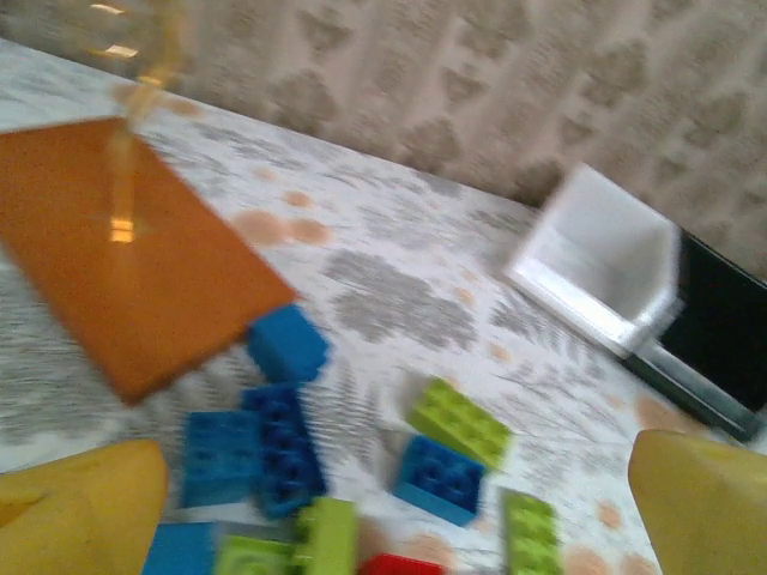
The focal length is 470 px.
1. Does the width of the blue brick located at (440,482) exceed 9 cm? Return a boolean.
false
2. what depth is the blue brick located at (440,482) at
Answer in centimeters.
25.9 cm
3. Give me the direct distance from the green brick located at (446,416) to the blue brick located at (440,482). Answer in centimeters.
4.4 cm
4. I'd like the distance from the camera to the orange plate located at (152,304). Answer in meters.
0.267 m
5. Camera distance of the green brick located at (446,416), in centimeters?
29.3 cm
